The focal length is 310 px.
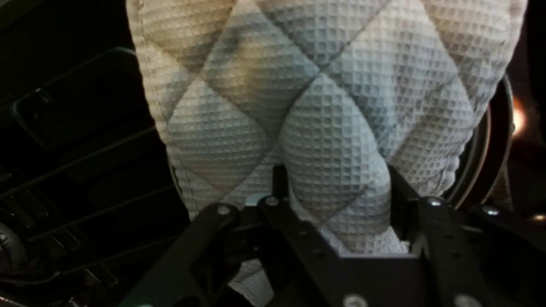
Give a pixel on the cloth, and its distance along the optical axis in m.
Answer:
(324, 111), 0.127 m

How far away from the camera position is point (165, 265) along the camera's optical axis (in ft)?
0.29

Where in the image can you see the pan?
(476, 165)

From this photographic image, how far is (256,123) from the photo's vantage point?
0.471ft

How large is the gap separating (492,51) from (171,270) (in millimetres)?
156

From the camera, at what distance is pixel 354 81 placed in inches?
4.91

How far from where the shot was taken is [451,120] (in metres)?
0.15

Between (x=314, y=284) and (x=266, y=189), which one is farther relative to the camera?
(x=266, y=189)

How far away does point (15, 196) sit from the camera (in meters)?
0.32

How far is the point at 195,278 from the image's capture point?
3.41 inches

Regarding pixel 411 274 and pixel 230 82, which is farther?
pixel 230 82

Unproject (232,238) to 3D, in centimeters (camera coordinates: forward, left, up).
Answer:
(11.3, 1.5, -3.0)

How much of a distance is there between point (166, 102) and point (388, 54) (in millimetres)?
99

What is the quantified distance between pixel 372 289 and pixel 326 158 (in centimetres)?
6.1

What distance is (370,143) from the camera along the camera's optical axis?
0.14m

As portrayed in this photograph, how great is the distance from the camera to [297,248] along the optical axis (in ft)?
0.30

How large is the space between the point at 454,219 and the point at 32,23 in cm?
32.5

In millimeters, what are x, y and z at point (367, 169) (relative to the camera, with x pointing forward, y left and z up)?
(136, -40, -6)

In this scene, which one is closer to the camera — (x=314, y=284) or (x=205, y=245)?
(x=314, y=284)
